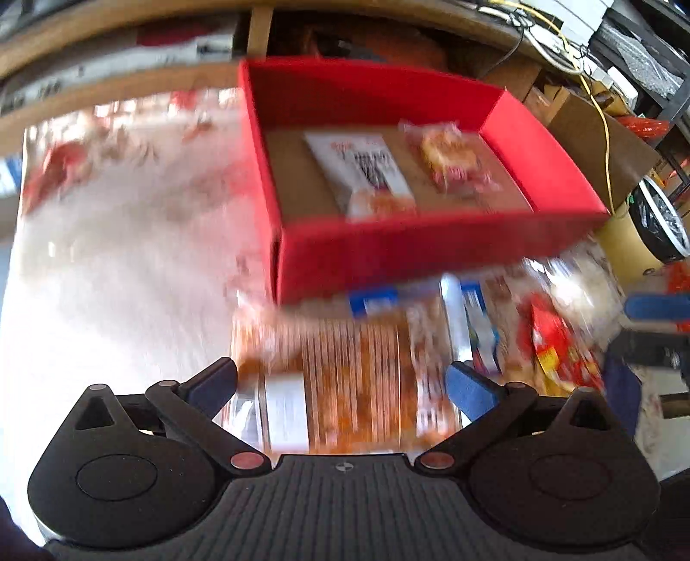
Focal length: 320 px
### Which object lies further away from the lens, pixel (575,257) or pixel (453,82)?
pixel (453,82)

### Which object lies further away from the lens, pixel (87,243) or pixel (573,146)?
pixel (573,146)

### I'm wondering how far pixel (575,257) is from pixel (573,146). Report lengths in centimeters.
33.5

